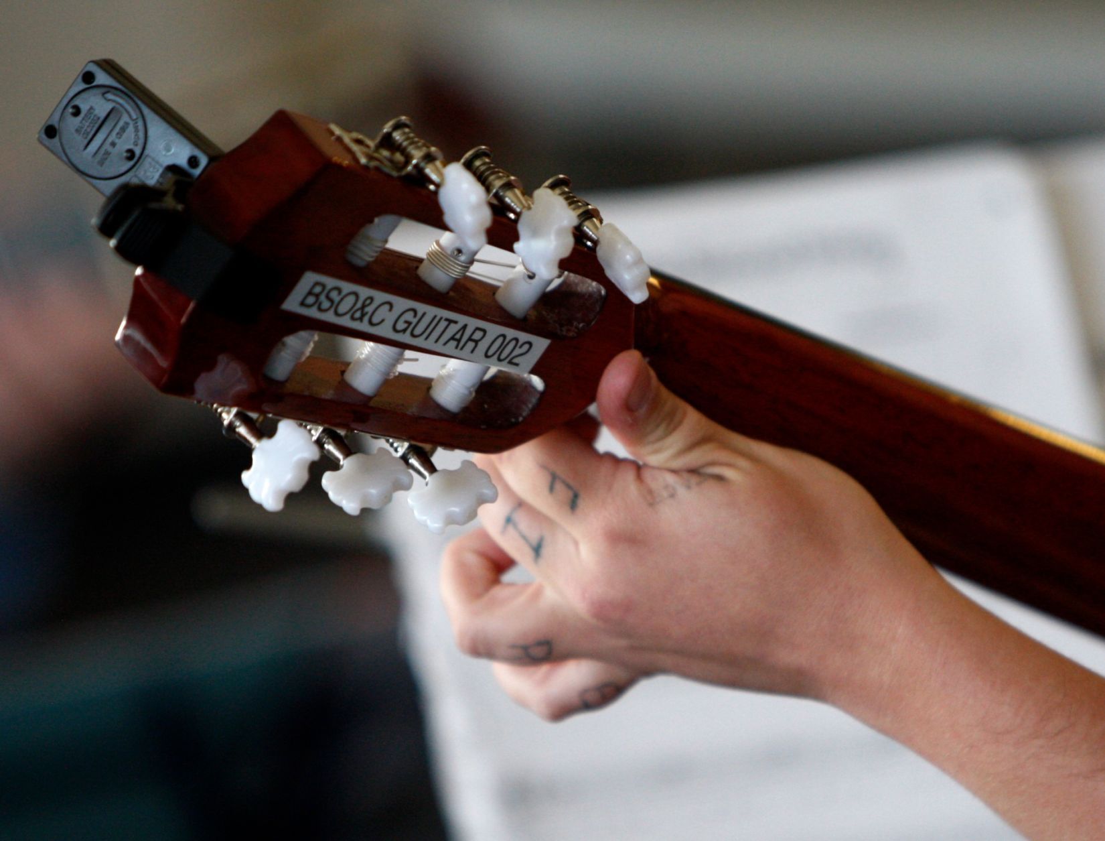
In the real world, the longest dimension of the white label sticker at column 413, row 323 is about 0.082 meters.
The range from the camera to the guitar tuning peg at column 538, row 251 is 0.443 meters.
